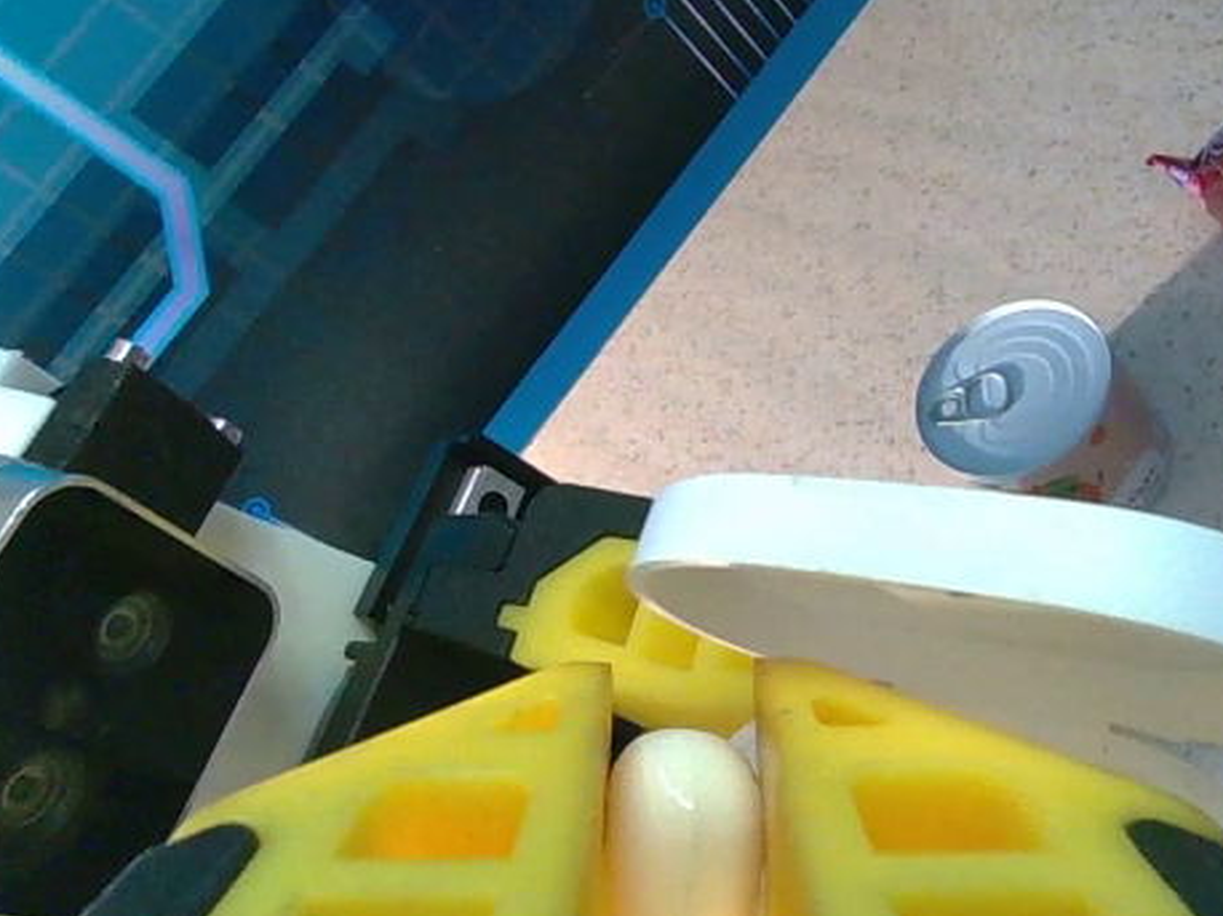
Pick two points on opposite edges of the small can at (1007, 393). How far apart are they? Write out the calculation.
True size ≈ 8.1 cm
Endpoints: (921, 382), (1149, 411)
Apparent size = sqrt((1149 - 921)^2 + (411 - 382)^2) = 230 px
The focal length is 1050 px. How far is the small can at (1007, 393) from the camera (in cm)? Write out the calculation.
Distance from the camera = focal length * true size / apparent size = 1050 * 8.1 / 230 = 37.0 cm
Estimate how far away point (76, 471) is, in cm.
12.1
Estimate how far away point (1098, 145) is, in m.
0.51
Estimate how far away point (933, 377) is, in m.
0.41
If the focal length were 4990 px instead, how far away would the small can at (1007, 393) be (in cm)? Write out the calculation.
Distance from the camera = focal length * true size / apparent size = 4990 * 8.1 / 230 = 175.7 cm
